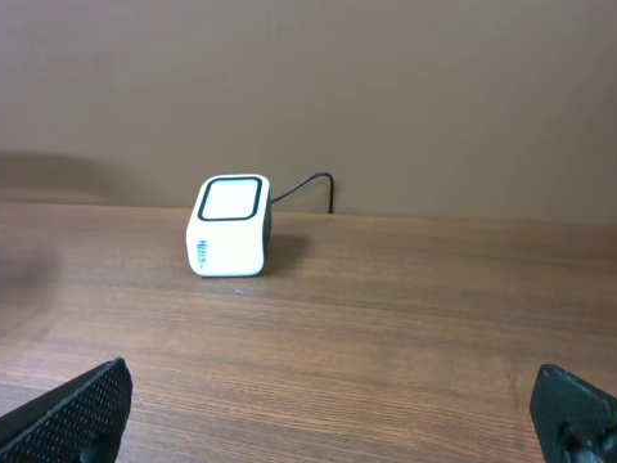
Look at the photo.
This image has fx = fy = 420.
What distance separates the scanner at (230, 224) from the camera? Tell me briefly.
The scanner at (230, 224) is at a depth of 0.488 m.

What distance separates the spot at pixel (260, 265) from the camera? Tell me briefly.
The spot at pixel (260, 265) is at a depth of 0.492 m.

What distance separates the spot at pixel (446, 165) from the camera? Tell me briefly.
The spot at pixel (446, 165) is at a depth of 0.580 m.

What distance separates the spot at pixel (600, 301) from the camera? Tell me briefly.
The spot at pixel (600, 301) is at a depth of 0.406 m.

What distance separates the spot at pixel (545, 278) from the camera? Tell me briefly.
The spot at pixel (545, 278) is at a depth of 0.451 m.

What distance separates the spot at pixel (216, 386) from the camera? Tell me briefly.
The spot at pixel (216, 386) is at a depth of 0.345 m.

